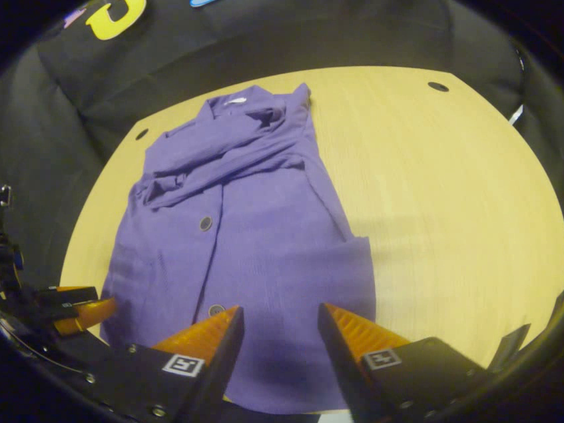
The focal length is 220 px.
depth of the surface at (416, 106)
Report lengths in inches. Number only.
11.6
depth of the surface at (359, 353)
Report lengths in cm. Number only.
7.6
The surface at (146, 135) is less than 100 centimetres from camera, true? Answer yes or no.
Yes
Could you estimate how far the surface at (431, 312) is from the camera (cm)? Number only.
14.9
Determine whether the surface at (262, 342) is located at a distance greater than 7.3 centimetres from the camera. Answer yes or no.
Yes
